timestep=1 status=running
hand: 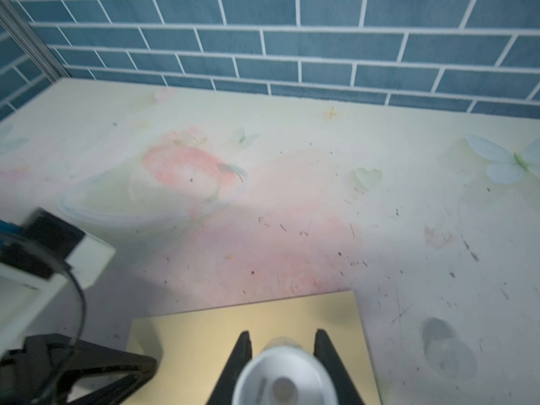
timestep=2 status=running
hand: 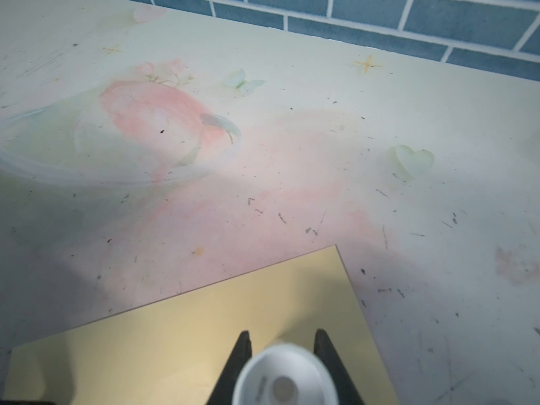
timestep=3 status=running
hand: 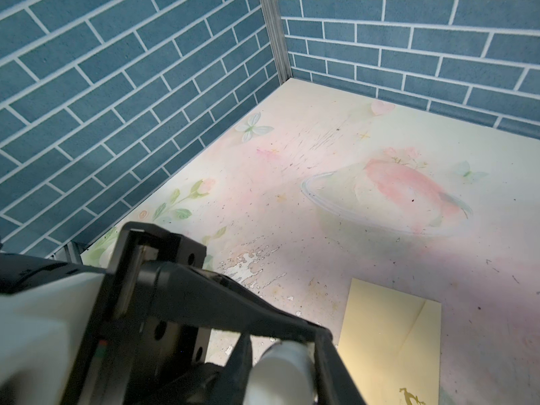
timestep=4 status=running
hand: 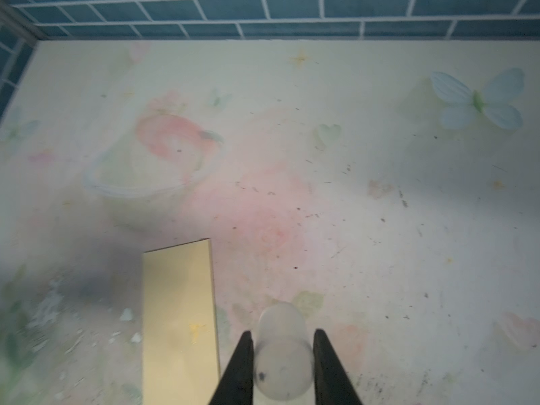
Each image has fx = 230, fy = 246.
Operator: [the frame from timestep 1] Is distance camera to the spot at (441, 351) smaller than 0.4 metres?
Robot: Yes.
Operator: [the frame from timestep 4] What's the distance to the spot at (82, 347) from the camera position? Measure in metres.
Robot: I'd estimate 0.345 metres.
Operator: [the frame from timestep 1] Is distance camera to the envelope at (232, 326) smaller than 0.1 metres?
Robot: No.
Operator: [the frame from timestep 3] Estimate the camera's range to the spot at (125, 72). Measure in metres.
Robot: It's 0.502 metres away.
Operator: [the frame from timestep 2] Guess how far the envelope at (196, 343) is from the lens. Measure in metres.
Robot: The depth is 0.143 metres.
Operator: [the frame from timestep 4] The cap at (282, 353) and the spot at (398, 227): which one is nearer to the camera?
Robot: The cap at (282, 353) is nearer the lens.
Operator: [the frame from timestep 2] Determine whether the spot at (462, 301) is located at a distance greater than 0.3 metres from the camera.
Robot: No.
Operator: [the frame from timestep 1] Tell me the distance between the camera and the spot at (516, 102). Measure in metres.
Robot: 0.323 metres, roughly.
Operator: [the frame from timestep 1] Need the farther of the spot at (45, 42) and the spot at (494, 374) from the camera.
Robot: Farther: the spot at (45, 42)
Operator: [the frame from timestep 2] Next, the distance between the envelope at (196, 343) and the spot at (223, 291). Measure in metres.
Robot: I get 0.033 metres.
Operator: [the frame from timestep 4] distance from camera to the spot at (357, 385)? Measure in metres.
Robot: That's 0.242 metres.
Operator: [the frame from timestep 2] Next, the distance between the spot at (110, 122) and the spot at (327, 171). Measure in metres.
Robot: roughly 0.231 metres
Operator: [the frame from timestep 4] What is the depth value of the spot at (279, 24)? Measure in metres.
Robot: Around 0.404 metres.
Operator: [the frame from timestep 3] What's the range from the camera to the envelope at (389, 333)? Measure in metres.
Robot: I'd say 0.275 metres.
